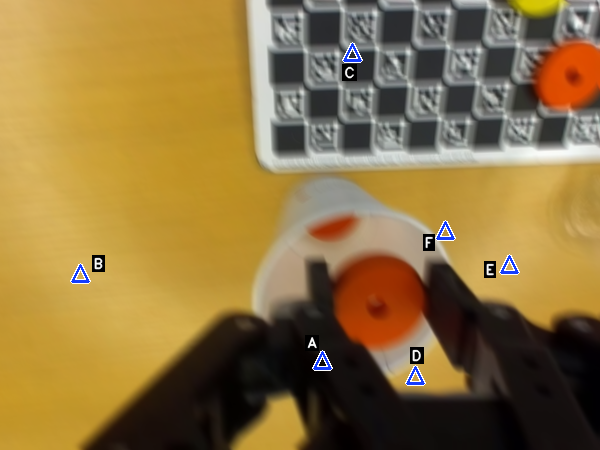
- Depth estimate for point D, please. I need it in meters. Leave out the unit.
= 0.358
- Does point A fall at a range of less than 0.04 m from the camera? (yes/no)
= no
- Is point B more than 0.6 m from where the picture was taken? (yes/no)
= no
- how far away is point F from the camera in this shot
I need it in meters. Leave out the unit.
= 0.313
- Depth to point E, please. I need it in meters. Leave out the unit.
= 0.325
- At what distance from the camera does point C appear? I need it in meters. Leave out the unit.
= 0.257
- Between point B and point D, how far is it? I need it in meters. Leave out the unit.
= 0.258
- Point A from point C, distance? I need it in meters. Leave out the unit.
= 0.204
